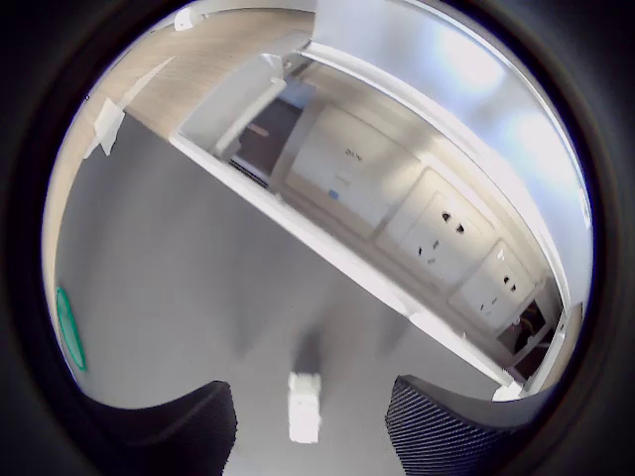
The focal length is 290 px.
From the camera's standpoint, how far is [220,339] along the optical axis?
10.1cm

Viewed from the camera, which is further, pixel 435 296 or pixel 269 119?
pixel 269 119

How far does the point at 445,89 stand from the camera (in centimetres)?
10.2

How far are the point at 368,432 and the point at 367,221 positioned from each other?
0.17 meters

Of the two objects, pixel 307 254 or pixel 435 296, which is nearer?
pixel 307 254

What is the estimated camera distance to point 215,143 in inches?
4.74

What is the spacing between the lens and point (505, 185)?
0.395ft

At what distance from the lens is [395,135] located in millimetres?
192

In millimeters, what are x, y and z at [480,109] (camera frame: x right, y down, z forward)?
(81, -69, 96)

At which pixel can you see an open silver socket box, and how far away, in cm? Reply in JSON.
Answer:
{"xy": [436, 239], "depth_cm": 21.2}

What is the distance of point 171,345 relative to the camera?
100 mm

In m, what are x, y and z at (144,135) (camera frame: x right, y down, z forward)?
(-0.101, -0.064, 0.110)

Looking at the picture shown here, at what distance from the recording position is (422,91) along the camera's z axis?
11.6 cm

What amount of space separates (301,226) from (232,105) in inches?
3.08

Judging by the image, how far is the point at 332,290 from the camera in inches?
4.11

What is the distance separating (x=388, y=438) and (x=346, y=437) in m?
0.02

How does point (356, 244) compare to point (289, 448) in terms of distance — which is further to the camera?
point (356, 244)

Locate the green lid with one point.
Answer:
(70, 332)

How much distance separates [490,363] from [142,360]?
0.598 feet

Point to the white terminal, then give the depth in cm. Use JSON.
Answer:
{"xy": [304, 407], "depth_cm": 8.4}
